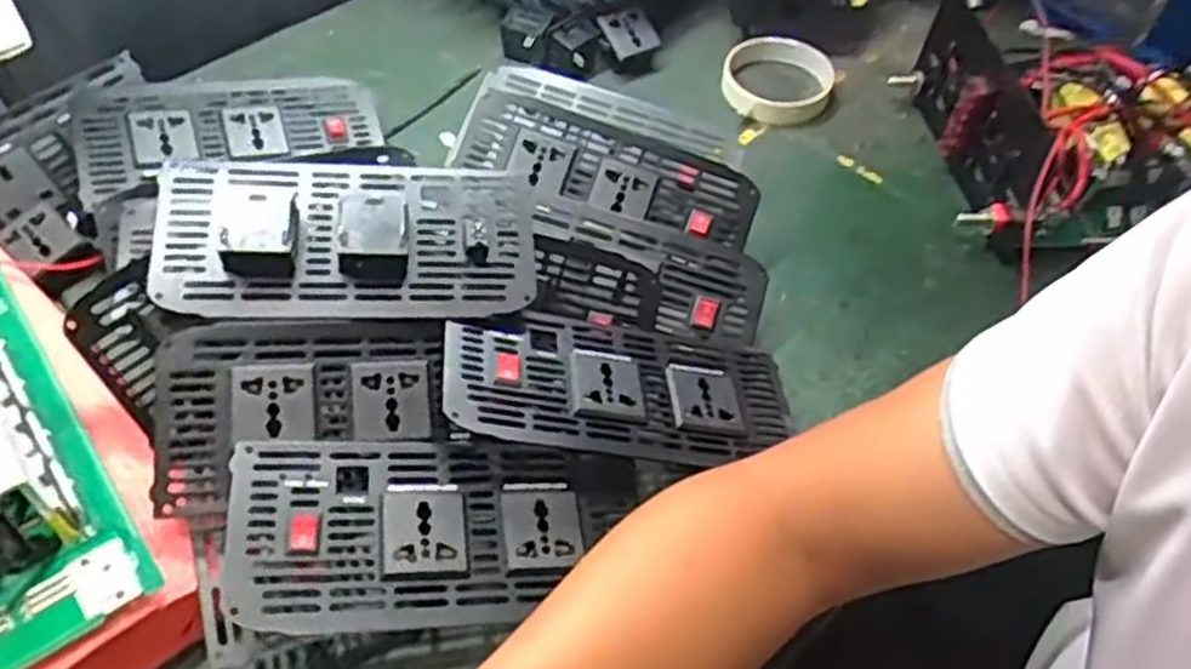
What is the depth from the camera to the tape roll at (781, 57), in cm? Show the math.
Edges: (720, 81), (835, 81)
Actual size across the view: about 8.9 cm
Size in pixels = 835 - 720 = 115 px
Focal length: about 900 px
Depth = focal length * actual size / size in pixels = 900 * 8.9 / 115 = 69.7 cm
